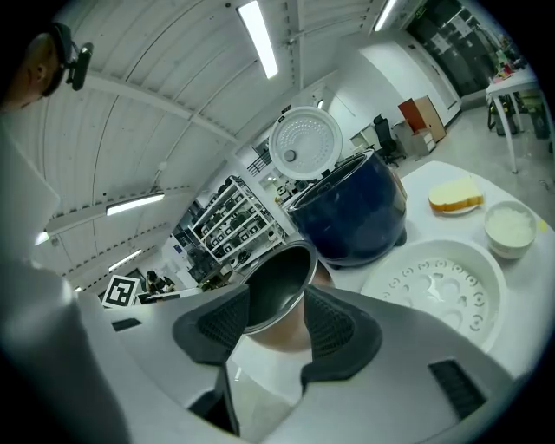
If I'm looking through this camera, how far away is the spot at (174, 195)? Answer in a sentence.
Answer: The spot at (174, 195) is at a depth of 113.2 in.
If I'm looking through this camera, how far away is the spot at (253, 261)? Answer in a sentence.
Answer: The spot at (253, 261) is at a depth of 130.7 in.
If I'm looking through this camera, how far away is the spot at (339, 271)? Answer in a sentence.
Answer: The spot at (339, 271) is at a depth of 12.5 in.
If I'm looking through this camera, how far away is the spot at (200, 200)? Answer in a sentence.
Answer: The spot at (200, 200) is at a depth of 172.2 in.
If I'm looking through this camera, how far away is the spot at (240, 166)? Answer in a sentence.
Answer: The spot at (240, 166) is at a depth of 121.9 in.
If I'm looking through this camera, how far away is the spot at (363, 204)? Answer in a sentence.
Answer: The spot at (363, 204) is at a depth of 8.1 in.
